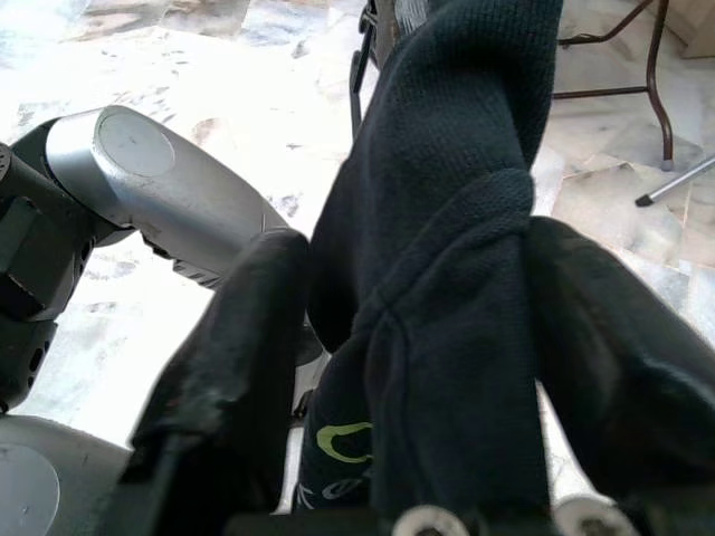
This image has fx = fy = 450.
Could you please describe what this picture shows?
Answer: A dark knitted fabric item with a yellow-green mark is held between two black gripper fingers, with parts of a silver and black robot arm at the left and a pale marble-patterned floor below.
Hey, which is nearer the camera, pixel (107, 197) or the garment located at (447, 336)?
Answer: The garment located at (447, 336).
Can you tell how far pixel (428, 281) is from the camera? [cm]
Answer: 8.3 cm.
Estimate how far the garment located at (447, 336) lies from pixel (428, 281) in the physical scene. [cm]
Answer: 1.1 cm.
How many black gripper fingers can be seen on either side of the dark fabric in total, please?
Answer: Two gripper fingers
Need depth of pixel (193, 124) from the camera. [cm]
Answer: 125.3 cm.
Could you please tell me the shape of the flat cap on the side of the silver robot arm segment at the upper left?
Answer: Round, like an oval disc
